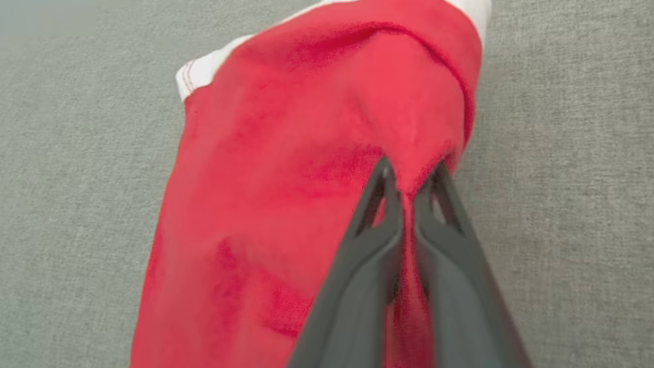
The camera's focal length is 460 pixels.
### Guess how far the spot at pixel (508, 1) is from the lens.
about 0.195 m

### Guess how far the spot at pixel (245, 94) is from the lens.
about 0.150 m

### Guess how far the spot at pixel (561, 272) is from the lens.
about 0.149 m

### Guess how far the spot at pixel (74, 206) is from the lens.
about 0.294 m

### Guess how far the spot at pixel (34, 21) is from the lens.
about 0.468 m

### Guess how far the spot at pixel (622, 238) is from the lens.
about 0.142 m

